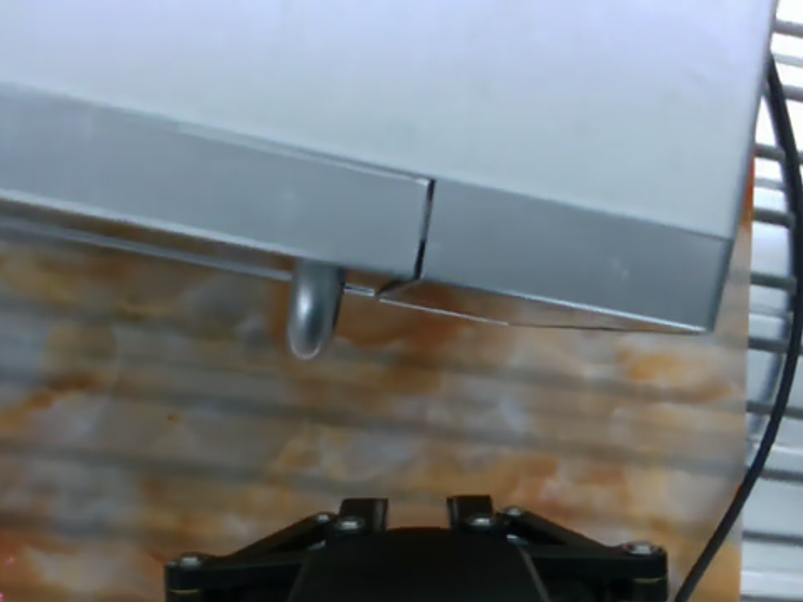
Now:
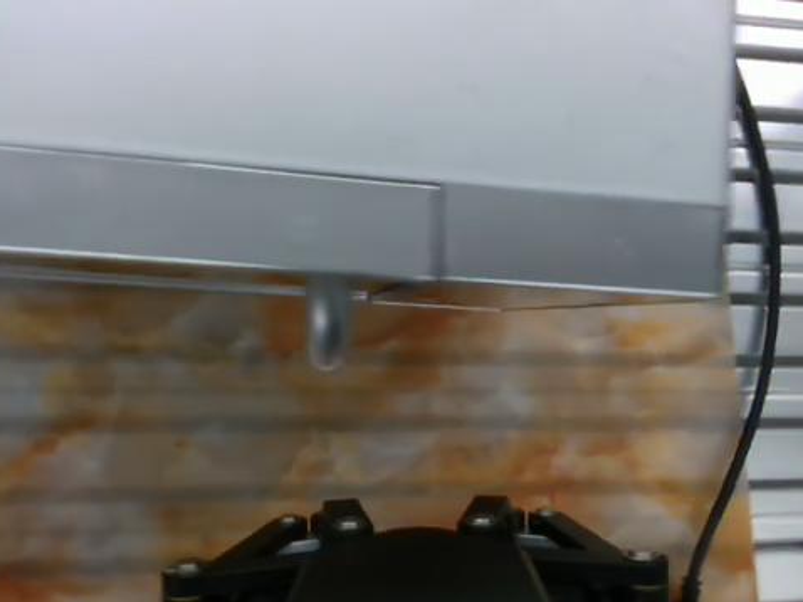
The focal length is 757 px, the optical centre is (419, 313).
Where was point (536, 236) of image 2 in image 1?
[527, 245]
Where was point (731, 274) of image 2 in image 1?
[752, 318]
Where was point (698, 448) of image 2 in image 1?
[695, 490]
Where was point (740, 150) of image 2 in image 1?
[776, 193]
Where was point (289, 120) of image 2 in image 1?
[288, 97]
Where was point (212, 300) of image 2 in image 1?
[223, 278]
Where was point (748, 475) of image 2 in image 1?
[743, 524]
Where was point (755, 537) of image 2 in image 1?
[742, 589]
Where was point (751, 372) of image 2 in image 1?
[761, 420]
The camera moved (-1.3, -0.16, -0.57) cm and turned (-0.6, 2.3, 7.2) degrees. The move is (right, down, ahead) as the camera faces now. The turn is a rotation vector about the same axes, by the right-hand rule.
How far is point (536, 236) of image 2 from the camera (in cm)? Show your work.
In image 1: (527, 245)
Lens distortion: small
With the camera's turn undone = (527, 245) rotated by (0.6, -2.3, -7.2) degrees = (487, 226)
Shift in x = 487 − 536 = -49 px
Pixels from centre = 487 − 419 = 68 px
Depth = (focal length × move right − pixels from centre × move ahead) ÷ shift = (757 × (-1.3) − 68 × (-0.57)) ÷ (-49) = (-984.1 − (-38.76)) ÷ (-49) = -945.34 ÷ (-49) = 19.3 cm
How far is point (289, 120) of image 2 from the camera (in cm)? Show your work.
In image 1: (288, 97)
Lens distortion: small
With the camera's turn undone = (288, 97) rotated by (0.6, -2.3, -7.2) degrees = (229, 107)
Shift in x = 229 − 289 = -60 px
Pixels from centre = 229 − 419 = -190 px
Depth = (focal length × move right − pixels from centre × move ahead) ÷ shift = (757 × (-1.3) − (-190) × (-0.57)) ÷ (-60) = (-984.1 − 108.3) ÷ (-60) = -1092.4 ÷ (-60) = 18.2 cm
